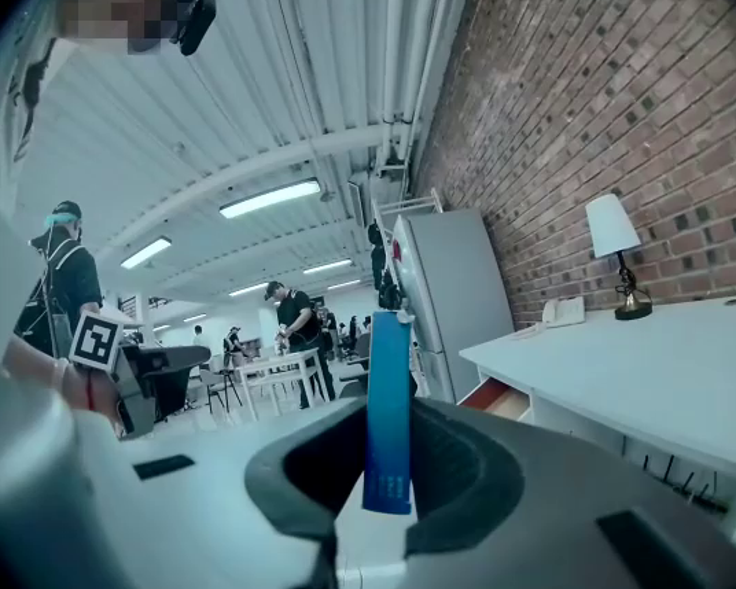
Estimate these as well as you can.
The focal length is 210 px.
With the spot at (473, 216) as zero, what's the depth of the spot at (195, 301) (metres)?
About 2.93 m.
Given 8 m, is the spot at (335, 236) nearer the camera than that? Write 1 for yes and 0 for no.
1
Less than 1.1 m between the lens and the spot at (411, 184)? Write 1 for yes and 0 for no.
0
Camera-to-spot at (532, 418) range (metres)?
About 0.40 m.
Is it the spot at (221, 133) or the spot at (462, 345) that's farther from the camera?
The spot at (221, 133).
